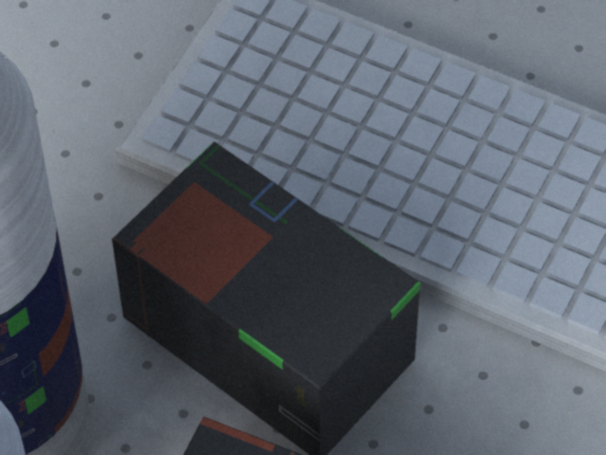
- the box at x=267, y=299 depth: 96.1 centimeters.
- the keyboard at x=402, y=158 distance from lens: 106.7 centimeters.
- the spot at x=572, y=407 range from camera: 101.0 centimeters.
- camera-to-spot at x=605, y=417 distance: 100.7 centimeters.
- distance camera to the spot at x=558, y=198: 105.3 centimeters.
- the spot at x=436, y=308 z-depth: 104.0 centimeters.
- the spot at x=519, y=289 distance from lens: 102.5 centimeters.
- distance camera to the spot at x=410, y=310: 97.7 centimeters.
